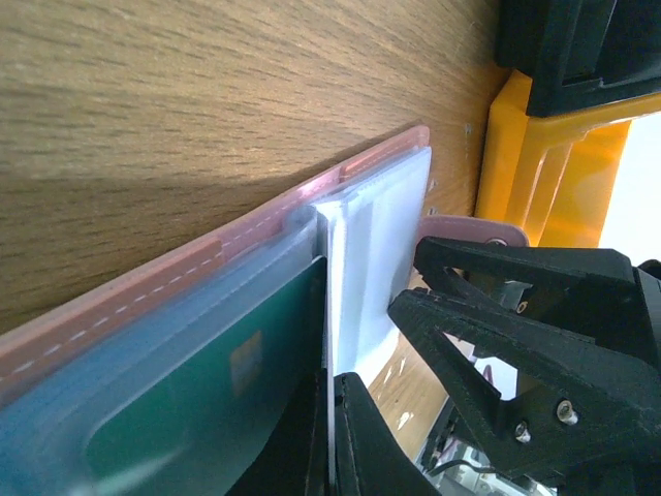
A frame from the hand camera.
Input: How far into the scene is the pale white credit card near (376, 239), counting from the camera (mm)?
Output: The camera is 116 millimeters from the pale white credit card near (376, 239).
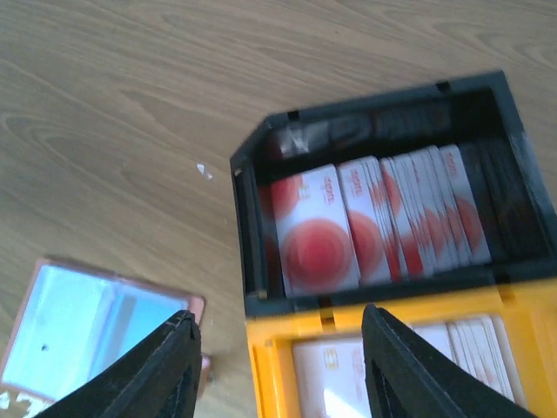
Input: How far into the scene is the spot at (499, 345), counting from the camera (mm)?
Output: The camera is 211 millimeters from the spot at (499, 345).
